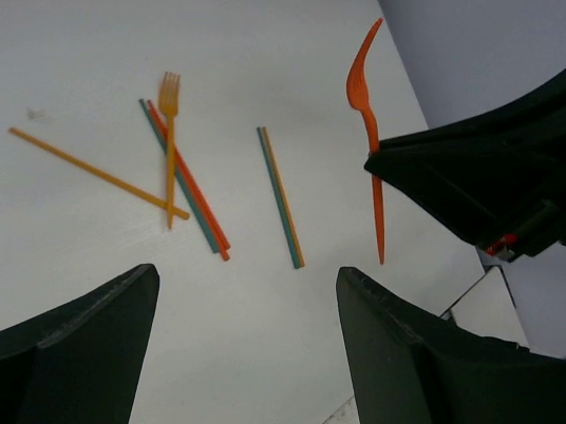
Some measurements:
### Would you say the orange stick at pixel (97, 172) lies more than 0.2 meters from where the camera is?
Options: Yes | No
Yes

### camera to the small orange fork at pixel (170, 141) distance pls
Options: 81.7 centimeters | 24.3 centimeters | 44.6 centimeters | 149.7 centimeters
44.6 centimeters

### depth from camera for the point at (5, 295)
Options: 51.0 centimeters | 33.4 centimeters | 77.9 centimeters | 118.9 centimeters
33.4 centimeters

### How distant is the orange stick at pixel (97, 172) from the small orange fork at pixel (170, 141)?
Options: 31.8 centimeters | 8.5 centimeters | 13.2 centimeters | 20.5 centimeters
8.5 centimeters

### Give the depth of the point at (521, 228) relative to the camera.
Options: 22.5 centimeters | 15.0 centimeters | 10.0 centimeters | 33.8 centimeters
22.5 centimeters

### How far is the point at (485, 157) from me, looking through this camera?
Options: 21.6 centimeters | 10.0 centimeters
21.6 centimeters

